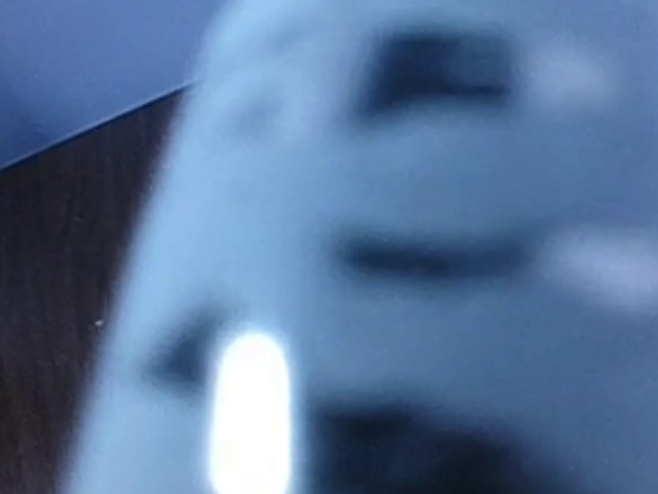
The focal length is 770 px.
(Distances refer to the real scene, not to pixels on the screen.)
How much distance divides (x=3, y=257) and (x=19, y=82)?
175 mm

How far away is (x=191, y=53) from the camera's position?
0.63m

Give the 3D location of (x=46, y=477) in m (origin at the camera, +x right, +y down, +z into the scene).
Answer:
(-0.146, 0.120, 0.368)

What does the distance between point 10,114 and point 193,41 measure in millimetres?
171

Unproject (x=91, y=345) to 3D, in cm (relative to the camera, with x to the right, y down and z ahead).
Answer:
(-13.4, 5.8, 42.2)

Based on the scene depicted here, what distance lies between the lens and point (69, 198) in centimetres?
52.4

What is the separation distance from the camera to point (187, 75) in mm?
640

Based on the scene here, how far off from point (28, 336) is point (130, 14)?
11.19 inches

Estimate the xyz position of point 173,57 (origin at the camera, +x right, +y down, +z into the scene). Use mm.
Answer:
(-133, -156, 625)

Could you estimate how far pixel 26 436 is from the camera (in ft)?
1.27

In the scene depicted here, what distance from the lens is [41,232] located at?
1.656ft

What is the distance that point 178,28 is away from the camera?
2.001 feet

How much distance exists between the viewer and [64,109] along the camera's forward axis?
62.4cm

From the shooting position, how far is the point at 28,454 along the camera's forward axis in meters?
0.38

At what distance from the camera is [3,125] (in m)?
0.62
